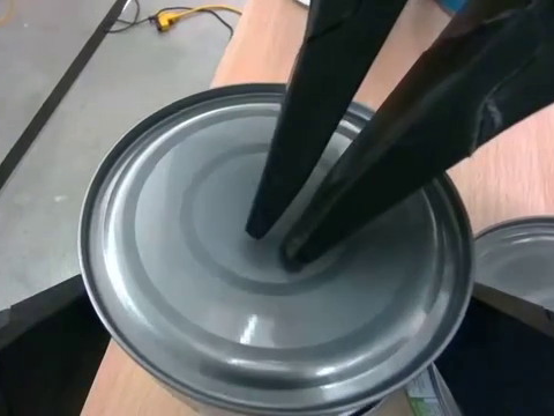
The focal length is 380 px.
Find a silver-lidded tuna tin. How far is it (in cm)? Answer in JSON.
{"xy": [267, 340], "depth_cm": 7.4}
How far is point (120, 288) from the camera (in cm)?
7.9
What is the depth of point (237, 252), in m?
0.083
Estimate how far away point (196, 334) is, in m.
0.075
